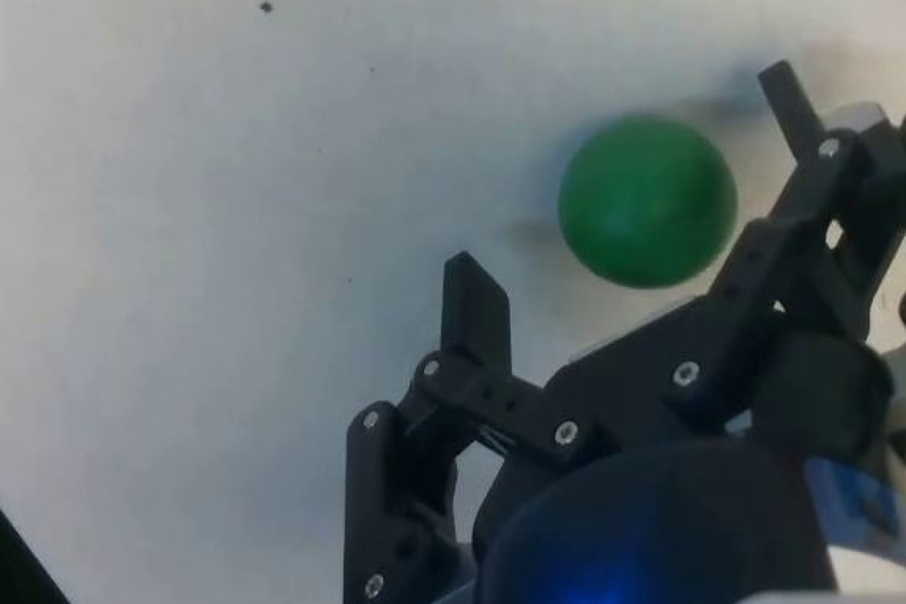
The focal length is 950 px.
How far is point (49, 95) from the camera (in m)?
0.262
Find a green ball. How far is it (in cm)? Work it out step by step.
Location: (649, 204)
Edge pixels: (564, 178), (731, 228)
Size in the image = √((731 − 564)² + (228 − 178)²) = 174 px
Actual size ≈ 4.2 cm
Depth = focal length × actual size ÷ size in the image = 950 × 4.2 ÷ 174 = 22.9 cm
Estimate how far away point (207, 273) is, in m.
0.300
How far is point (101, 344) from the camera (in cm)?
32.4
